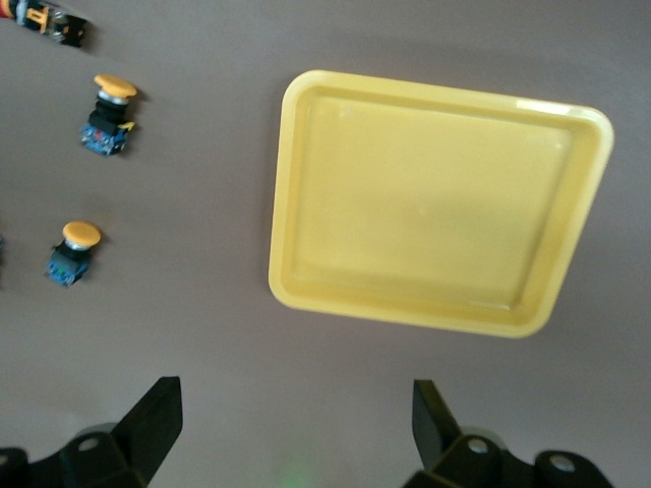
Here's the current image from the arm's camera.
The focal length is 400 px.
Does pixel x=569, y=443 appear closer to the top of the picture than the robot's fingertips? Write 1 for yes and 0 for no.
0.
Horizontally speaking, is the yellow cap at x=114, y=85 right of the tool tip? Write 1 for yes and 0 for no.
0
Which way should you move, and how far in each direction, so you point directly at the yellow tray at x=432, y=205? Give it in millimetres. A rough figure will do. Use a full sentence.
To aim the arm at the yellow tray, jog it 133 mm right and 71 mm up.
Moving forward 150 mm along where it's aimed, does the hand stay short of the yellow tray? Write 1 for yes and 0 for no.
1
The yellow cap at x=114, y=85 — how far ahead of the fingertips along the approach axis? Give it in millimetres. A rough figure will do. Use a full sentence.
Measured along the approach axis, the fingertips are short of the yellow cap at x=114, y=85 by 259 mm.
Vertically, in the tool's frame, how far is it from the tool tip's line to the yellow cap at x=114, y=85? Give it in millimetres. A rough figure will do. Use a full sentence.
The vertical component of the yellow cap at x=114, y=85's offset from the gripper axis, in the wrist image, is 194 mm up.
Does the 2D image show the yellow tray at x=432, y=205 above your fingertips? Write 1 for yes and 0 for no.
1.
